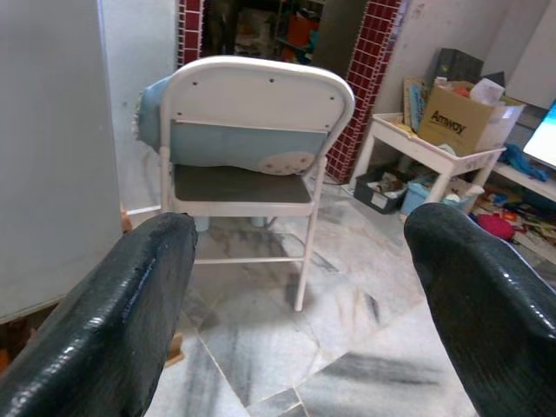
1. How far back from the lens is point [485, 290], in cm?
~7 cm.
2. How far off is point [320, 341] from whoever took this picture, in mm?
~1054 mm.
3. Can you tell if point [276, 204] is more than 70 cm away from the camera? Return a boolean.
True
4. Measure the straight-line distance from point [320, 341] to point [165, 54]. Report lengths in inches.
~38 in.
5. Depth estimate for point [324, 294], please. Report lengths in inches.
~48 in.
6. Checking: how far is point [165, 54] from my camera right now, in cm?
~104 cm.
